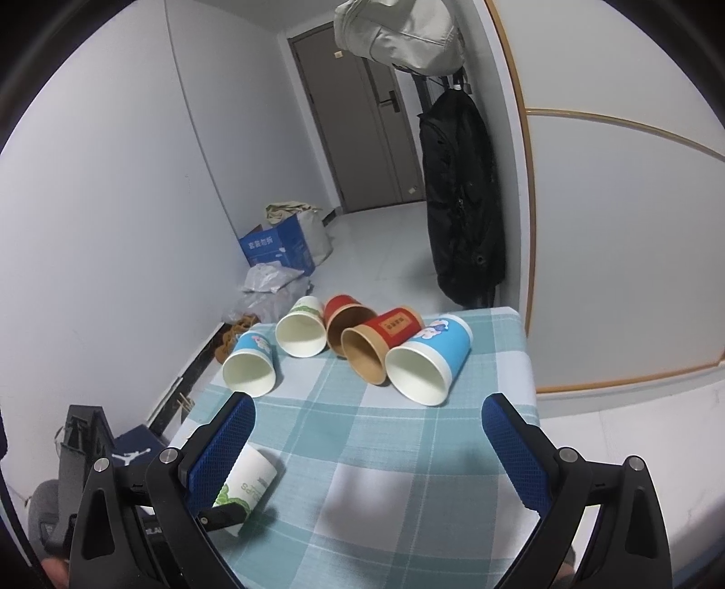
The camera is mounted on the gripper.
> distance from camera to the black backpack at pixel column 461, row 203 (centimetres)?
Roughly 47 centimetres from the viewpoint.
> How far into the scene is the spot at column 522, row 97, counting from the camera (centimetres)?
It's 23 centimetres away.
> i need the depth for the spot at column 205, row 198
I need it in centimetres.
Estimated at 120 centimetres.
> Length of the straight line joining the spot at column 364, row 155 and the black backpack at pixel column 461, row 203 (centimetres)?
My estimate is 225 centimetres.
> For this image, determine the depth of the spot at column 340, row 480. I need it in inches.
Somewhere near 9 inches.
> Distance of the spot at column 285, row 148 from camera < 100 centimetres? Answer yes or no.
no
